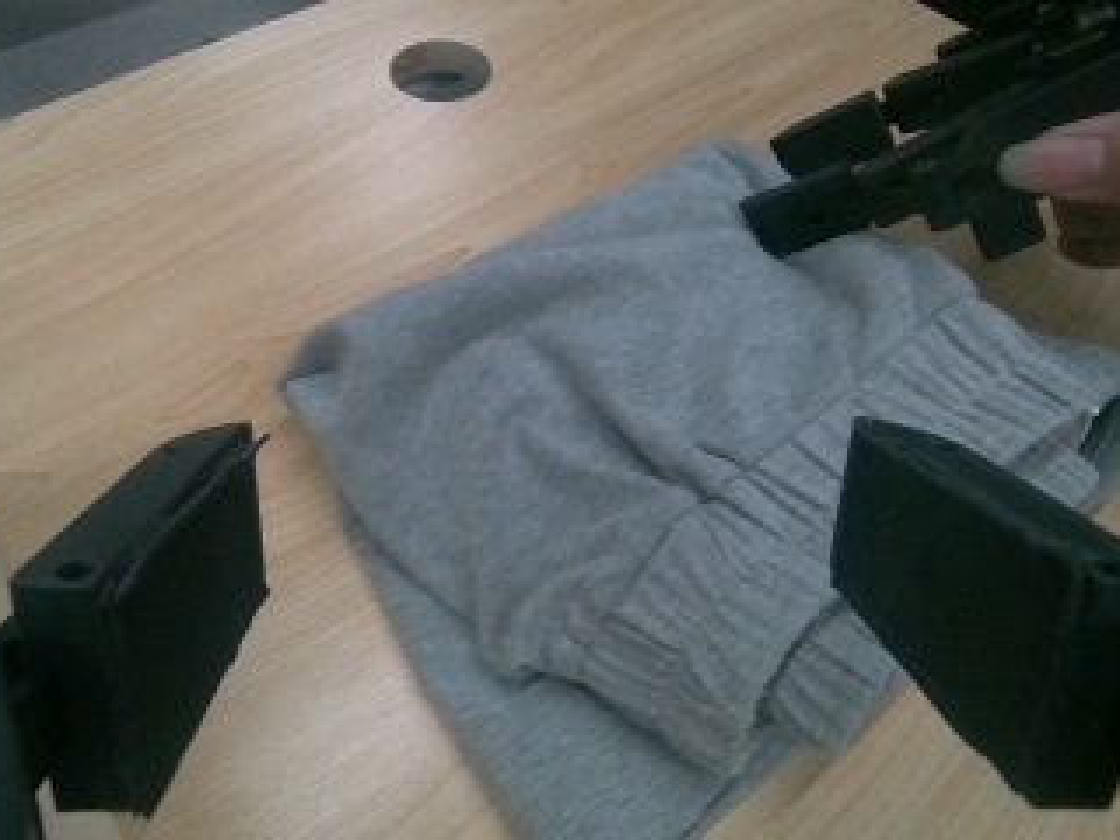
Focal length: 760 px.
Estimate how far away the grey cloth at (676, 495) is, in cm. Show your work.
Real size ≈ 19.2 cm
Edge pixels: (400, 634), (1017, 326)
Size in the image = √((1017 − 400)² + (634 − 326)²) = 690 px
Distance from the camera = focal length × real size / size in the image = 760 × 19.2 / 690 = 21.1 cm
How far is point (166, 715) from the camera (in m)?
0.073
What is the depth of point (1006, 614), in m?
0.070
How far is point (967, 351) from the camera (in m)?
0.209
